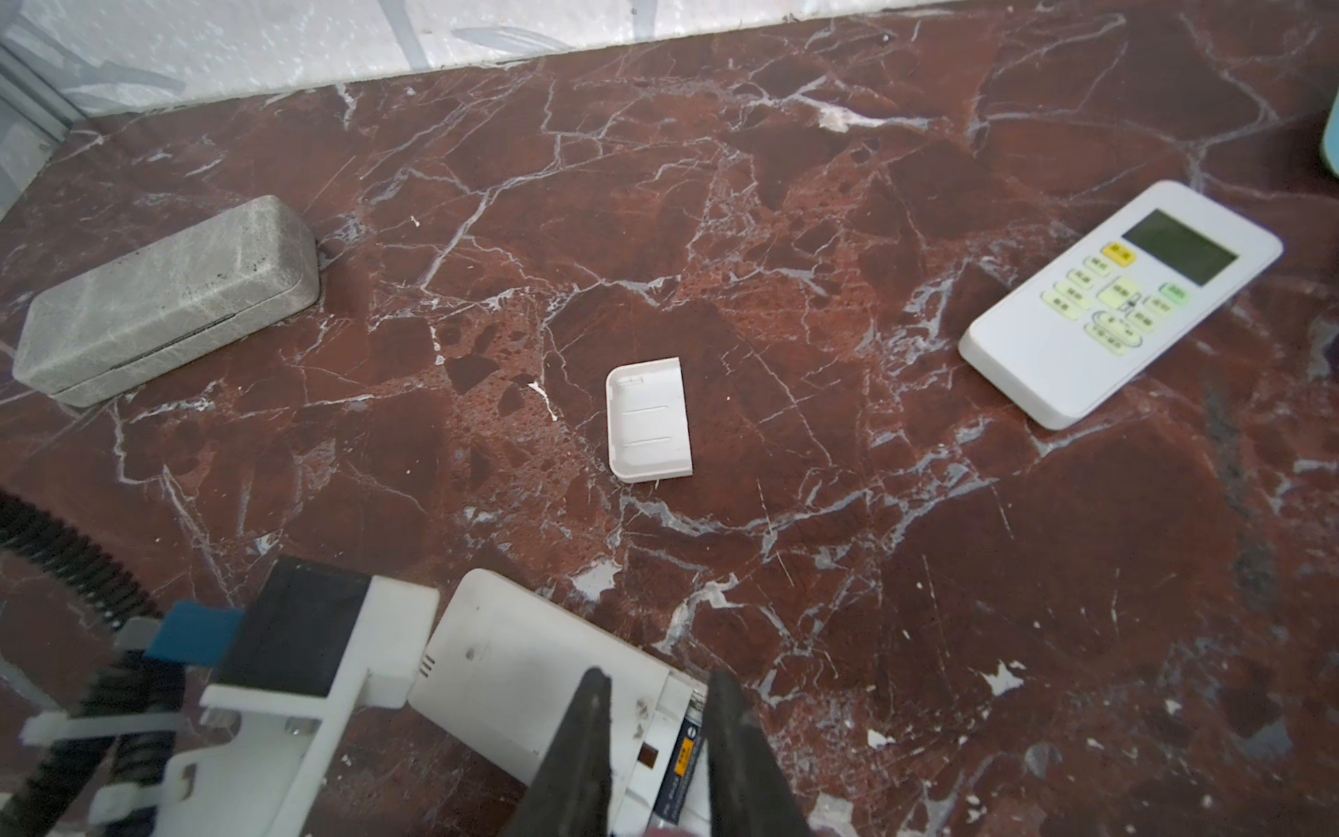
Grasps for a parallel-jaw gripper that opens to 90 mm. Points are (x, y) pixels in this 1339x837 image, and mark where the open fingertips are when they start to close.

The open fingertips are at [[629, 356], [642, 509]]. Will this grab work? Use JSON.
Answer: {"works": true}

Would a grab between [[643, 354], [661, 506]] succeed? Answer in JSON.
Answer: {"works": true}

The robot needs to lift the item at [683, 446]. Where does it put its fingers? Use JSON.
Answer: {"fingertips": [[614, 498], [676, 353]]}

